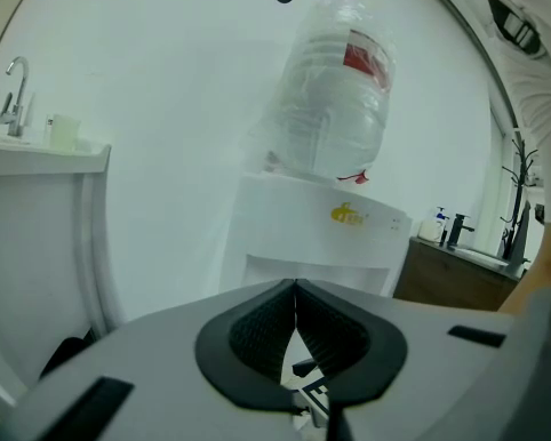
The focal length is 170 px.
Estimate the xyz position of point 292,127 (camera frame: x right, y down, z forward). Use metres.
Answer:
(0.025, -0.152, 0.255)

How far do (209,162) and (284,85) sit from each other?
0.23 metres

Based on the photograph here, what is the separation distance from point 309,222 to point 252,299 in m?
0.15

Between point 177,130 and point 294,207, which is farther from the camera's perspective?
point 177,130

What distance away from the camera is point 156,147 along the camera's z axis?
348mm

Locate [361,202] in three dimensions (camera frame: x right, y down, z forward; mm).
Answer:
(122, -24, 225)

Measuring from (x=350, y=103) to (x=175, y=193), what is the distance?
1.331ft

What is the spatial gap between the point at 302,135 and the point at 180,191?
0.30 meters

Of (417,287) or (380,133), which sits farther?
(417,287)

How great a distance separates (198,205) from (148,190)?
0.429ft

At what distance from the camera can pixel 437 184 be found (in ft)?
1.77

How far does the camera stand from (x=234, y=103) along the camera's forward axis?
1.155ft

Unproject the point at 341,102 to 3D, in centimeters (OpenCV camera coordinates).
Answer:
(10.2, -18.7, 22.3)

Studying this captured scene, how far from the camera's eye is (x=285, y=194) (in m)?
0.21

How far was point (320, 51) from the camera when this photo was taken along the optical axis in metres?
0.20

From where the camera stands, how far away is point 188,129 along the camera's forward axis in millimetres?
350

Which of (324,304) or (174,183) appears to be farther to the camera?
(174,183)

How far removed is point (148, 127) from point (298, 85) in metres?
0.36

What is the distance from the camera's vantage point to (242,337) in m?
0.07

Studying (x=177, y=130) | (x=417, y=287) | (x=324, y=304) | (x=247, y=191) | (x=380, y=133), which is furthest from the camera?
(x=417, y=287)

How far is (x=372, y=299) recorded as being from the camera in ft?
0.26

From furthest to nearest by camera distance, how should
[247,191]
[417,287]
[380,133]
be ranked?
1. [417,287]
2. [380,133]
3. [247,191]

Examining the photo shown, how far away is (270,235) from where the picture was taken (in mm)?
219
